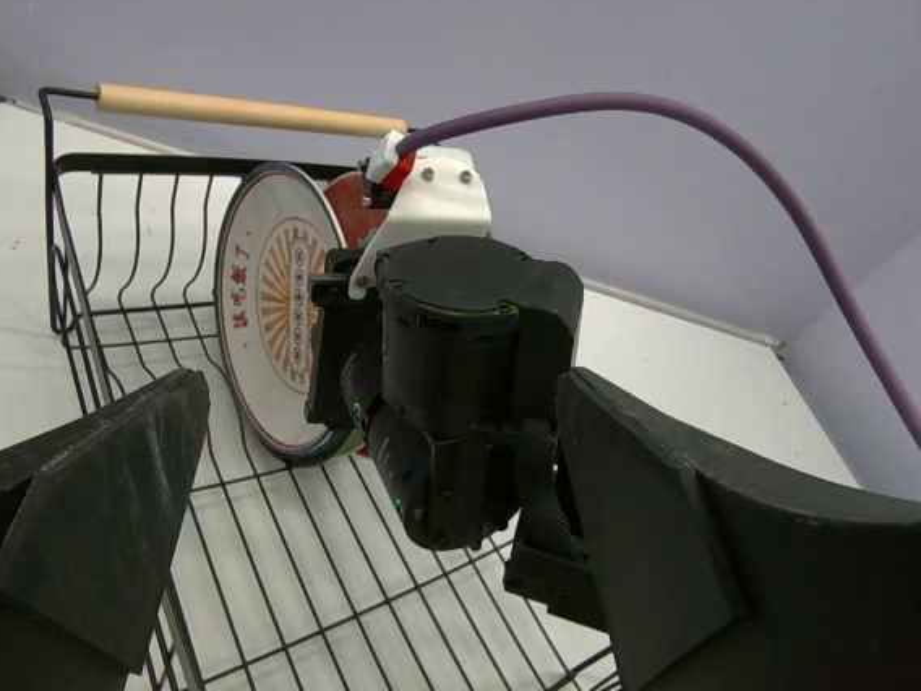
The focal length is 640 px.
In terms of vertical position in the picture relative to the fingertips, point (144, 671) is further down.
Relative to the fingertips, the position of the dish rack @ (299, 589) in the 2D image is lower.
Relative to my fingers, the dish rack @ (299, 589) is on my left.
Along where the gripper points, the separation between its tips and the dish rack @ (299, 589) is 0.039 meters.
